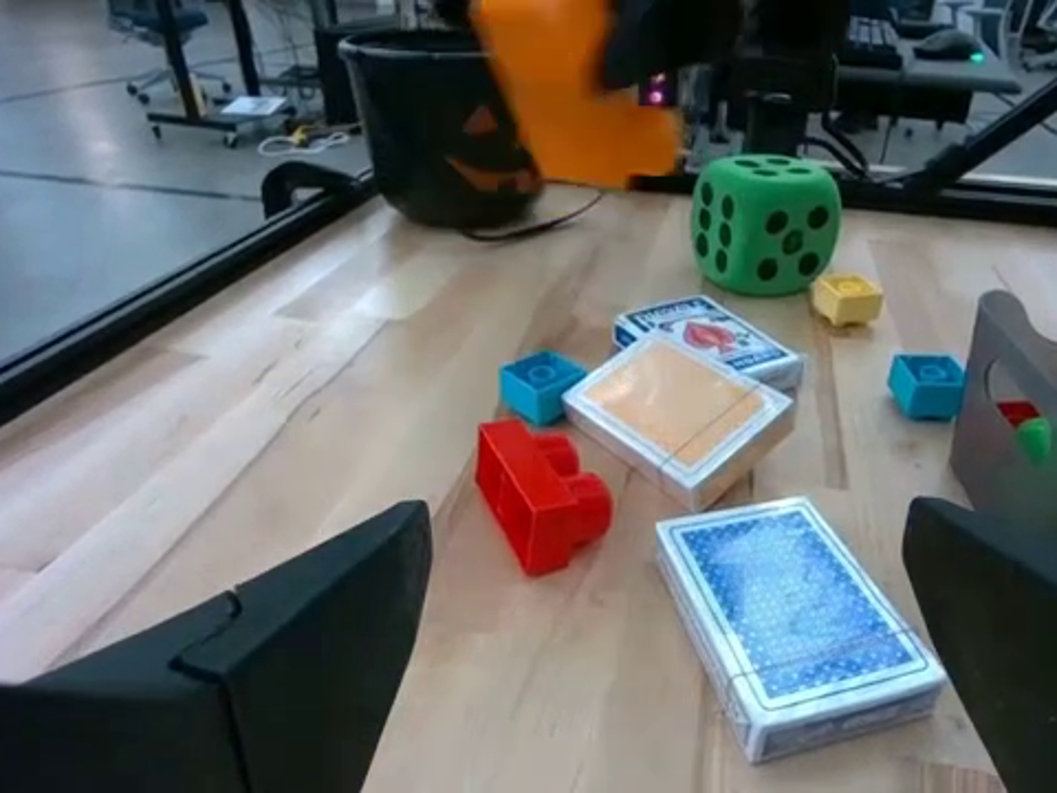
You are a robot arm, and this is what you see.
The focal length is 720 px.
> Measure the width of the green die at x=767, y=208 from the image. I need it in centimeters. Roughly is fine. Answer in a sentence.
In reality, the green die at x=767, y=208 is 10 cm wide.
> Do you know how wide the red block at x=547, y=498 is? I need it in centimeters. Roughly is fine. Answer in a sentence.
The estimated width of the red block at x=547, y=498 is 4 cm.
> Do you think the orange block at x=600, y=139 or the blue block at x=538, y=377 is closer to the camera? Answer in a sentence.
Weighing the orange block at x=600, y=139 against the blue block at x=538, y=377 for camera distance, the nearer is the orange block.
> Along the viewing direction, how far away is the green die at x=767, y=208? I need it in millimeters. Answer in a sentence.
The green die at x=767, y=208 appears at a camera distance of 465 mm.
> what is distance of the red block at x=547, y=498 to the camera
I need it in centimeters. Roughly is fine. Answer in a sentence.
The red block at x=547, y=498 is at a depth of 27 cm.
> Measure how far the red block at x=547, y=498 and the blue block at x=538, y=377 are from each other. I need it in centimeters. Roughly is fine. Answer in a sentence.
The blue block at x=538, y=377 lies at a distance from the red block at x=547, y=498 of about 10 cm.
